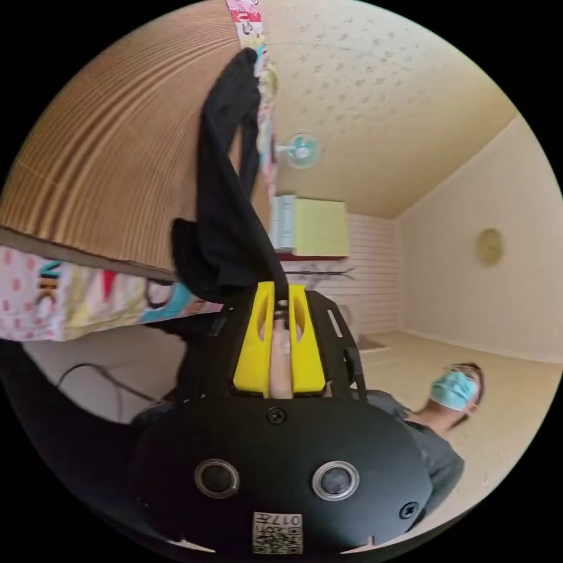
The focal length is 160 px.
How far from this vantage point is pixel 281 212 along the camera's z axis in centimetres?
200.7

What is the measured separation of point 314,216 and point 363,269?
45.15 inches

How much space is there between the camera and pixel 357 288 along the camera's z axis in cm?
244.5

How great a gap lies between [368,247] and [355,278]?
0.589 m

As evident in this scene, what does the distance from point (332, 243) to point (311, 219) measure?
0.434 metres

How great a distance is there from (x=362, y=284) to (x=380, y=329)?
32.95 inches

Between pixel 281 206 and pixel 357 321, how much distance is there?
2041mm

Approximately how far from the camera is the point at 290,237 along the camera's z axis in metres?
2.007

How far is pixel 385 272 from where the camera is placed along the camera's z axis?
2484 millimetres

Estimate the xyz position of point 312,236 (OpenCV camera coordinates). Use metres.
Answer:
(0.390, -0.682, 2.140)

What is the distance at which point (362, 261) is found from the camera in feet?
8.072

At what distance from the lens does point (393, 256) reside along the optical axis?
249.6 centimetres

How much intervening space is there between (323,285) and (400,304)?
4.950 feet

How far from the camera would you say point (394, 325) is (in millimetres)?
2449

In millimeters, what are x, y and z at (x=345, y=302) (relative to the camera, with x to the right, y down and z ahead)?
(948, 236, 2425)

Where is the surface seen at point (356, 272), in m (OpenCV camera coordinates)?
(1.138, -0.218, 2.449)

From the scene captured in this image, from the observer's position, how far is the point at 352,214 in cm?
247.8

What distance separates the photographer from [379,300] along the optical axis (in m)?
2.464
